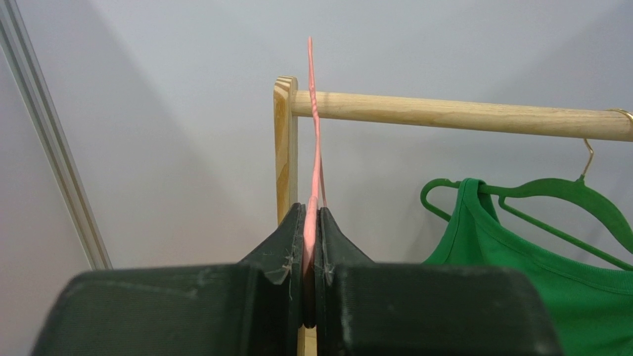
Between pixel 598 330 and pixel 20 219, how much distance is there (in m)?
0.94

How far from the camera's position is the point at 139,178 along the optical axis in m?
0.69

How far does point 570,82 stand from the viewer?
47.0cm

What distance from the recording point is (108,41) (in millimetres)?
569

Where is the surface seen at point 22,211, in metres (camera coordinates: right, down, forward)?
(-0.580, 0.069, 0.632)

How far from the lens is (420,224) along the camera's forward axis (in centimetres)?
62.1

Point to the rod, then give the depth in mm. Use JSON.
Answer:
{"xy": [461, 116], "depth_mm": 319}

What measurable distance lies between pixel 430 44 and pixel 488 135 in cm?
17.9

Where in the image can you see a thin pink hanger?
[316, 148]

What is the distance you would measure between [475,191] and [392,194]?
178mm

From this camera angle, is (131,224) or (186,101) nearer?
(186,101)

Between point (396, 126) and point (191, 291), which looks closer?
point (191, 291)

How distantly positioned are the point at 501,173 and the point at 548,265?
0.683 feet

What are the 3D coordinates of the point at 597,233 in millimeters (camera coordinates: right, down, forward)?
(510, 101, 565)

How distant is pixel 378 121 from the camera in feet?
1.12

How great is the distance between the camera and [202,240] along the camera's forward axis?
73.9cm

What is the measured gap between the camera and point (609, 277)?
0.33 m

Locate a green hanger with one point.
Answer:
(565,193)

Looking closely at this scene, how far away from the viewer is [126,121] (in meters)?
0.64
